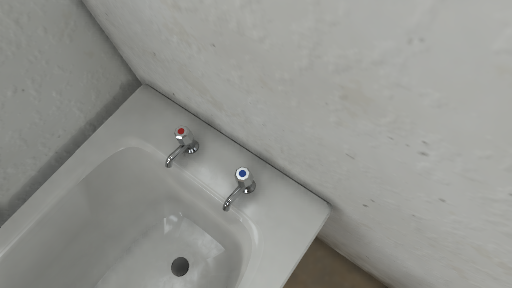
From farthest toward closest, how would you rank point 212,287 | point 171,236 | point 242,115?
1. point 171,236
2. point 212,287
3. point 242,115

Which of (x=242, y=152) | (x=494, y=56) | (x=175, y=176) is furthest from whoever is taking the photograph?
(x=175, y=176)

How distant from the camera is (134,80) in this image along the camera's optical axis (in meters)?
1.032

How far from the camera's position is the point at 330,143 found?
0.533 metres

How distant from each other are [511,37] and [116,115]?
957 mm

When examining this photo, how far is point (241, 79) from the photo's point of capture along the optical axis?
0.552 meters

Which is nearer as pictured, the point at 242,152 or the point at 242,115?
the point at 242,115

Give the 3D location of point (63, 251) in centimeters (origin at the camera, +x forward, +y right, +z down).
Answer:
(97.4, -59.3, 33.1)

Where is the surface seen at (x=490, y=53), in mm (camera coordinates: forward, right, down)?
(240, 178, -69)

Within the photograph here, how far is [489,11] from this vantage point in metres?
0.218

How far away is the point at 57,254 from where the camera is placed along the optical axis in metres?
0.961

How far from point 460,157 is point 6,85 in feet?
2.922

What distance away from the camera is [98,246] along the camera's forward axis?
1.088 m

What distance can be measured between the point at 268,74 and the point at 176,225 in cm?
90.4

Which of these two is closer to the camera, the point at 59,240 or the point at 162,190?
the point at 59,240

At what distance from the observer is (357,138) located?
1.522ft

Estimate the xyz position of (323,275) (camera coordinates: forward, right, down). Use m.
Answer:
(1.233, 0.263, 0.513)

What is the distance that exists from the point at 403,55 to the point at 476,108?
0.268 ft

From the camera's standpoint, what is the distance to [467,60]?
25.7cm

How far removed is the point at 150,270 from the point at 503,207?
43.72 inches

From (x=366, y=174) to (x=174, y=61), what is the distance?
18.15 inches

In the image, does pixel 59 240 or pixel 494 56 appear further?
pixel 59 240

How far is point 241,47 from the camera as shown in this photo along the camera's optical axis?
1.526 feet
